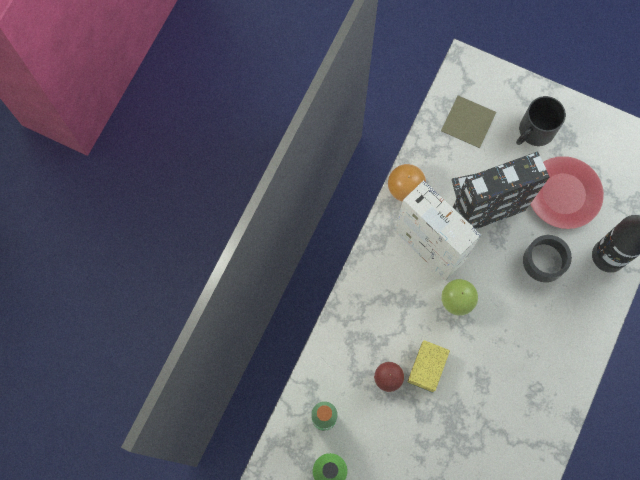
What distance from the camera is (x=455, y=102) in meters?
2.159

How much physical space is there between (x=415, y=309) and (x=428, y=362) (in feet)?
0.413

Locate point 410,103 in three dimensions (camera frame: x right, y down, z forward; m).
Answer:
(0.296, -0.447, 3.100)

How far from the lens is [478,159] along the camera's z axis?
2.126m

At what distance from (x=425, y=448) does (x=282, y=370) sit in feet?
3.185

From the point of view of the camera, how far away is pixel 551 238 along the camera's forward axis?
2.029 meters

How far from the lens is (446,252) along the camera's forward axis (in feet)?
6.213

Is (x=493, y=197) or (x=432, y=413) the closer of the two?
(x=493, y=197)

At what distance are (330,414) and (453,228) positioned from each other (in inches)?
17.15

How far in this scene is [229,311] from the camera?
7.108ft

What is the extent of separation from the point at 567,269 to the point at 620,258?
11.5 centimetres

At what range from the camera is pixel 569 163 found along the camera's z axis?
2111 millimetres

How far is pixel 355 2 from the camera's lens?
2060 millimetres

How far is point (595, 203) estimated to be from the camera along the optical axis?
82.16 inches

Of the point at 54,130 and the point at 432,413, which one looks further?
the point at 54,130

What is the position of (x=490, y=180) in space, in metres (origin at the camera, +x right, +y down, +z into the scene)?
(0.336, -0.117, 1.865)

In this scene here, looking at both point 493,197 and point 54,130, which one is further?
point 54,130
